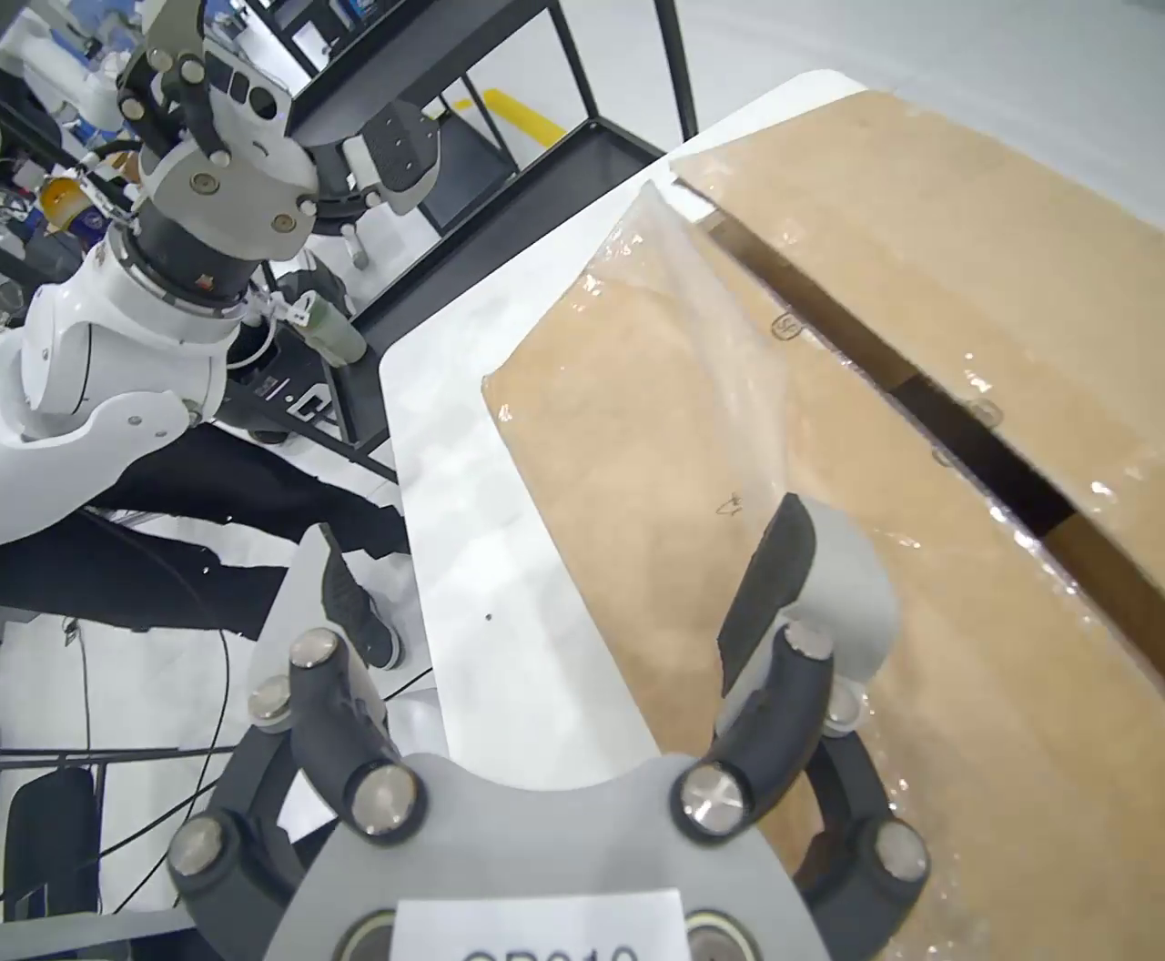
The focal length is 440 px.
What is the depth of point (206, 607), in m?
0.657
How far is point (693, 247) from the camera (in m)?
0.171
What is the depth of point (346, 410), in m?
0.829
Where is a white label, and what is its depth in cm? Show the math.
Location: (604, 925)
Edge pixels: (394, 925), (684, 925)
Span in the image = 684 − 394 = 290 px
Real span ≈ 3.5 cm
Depth = focal length × real span ÷ span in the image = 440 × 3.5 ÷ 290 = 5.3 cm
